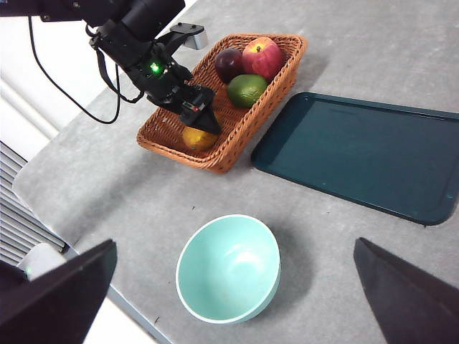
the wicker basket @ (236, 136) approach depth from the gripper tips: 33.8 centimeters
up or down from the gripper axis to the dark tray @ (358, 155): down
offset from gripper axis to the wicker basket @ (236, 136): right: 0.1 centimeters / down: 4.7 centimeters
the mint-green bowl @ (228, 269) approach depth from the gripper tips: 23.1 centimeters
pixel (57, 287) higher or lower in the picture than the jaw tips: lower
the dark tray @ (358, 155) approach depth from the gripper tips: 30.6 centimeters
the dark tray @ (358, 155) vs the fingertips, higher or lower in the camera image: higher
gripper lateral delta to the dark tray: right: 16.4 centimeters
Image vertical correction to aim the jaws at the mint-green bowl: down
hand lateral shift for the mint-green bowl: left: 0.9 centimeters
